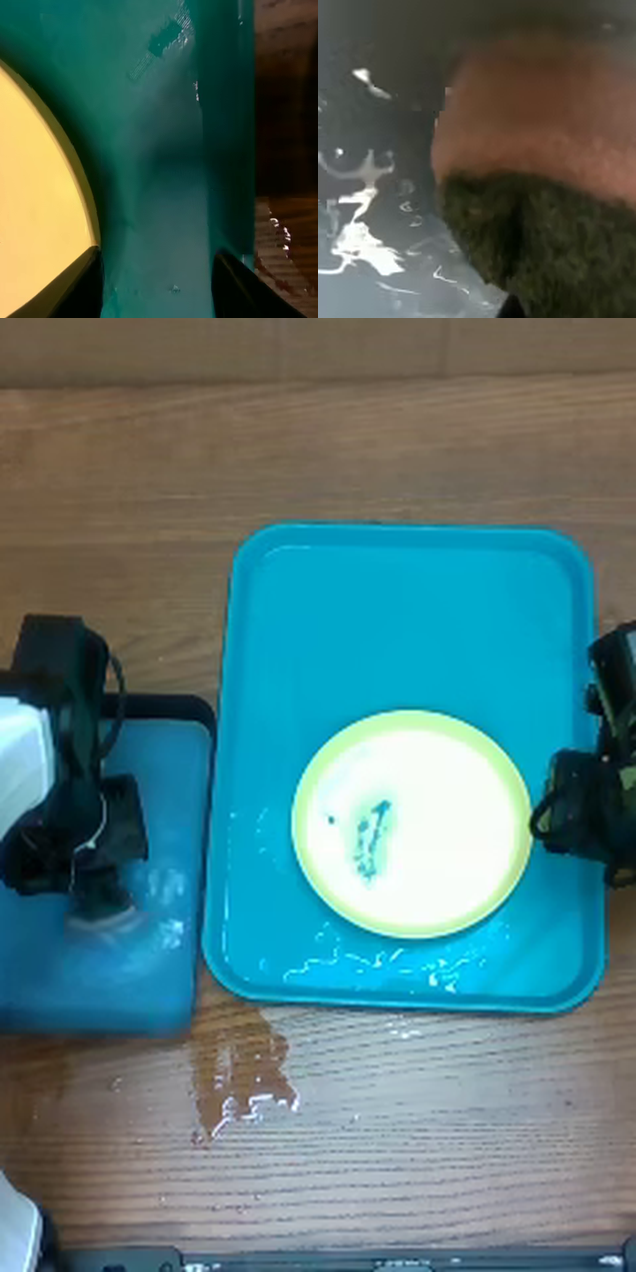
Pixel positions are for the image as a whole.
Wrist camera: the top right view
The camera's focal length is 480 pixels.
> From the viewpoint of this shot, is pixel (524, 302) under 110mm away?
yes
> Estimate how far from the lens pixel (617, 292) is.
71mm
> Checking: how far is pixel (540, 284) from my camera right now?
73mm
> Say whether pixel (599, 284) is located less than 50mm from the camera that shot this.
no
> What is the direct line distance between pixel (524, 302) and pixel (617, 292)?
14mm
